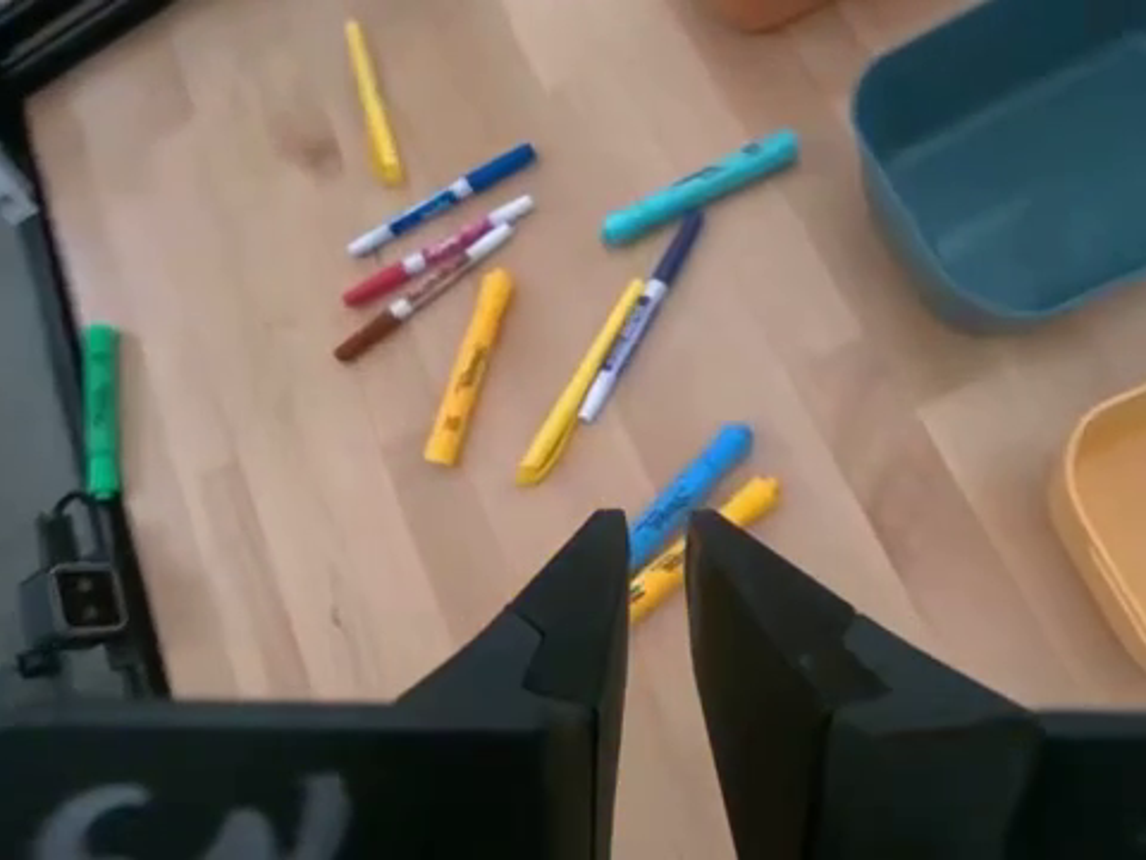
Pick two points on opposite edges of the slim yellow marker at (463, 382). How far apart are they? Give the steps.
Physical size ≈ 12.0 cm
Edge pixels: (437, 464), (501, 271)
Apparent size = √((501 - 437)² + (464 - 271)²) = 203 px
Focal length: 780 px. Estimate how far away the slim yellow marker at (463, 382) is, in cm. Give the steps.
Distance from the camera = focal length · physical size / apparent size = 780 · 12.0 / 203 = 46.1 cm
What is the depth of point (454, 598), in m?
0.443
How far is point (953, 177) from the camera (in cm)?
41.5
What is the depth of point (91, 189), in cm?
58.5
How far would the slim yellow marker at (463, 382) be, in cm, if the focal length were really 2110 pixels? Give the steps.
Distance from the camera = focal length · physical size / apparent size = 2110 · 12.0 / 203 = 124.7 cm
